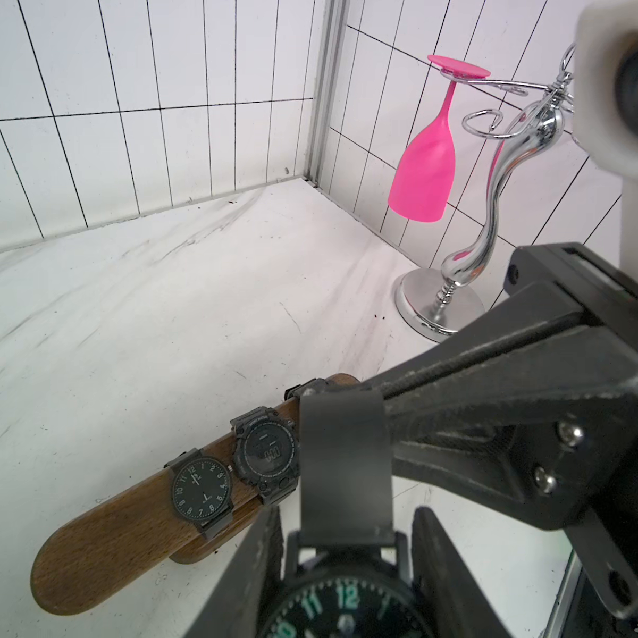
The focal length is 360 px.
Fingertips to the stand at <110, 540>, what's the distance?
199 mm
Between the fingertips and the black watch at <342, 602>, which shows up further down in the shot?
the black watch at <342, 602>
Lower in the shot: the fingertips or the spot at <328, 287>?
the fingertips
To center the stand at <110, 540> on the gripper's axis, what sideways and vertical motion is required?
left by 137 mm / down by 123 mm
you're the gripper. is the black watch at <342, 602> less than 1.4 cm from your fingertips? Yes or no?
no
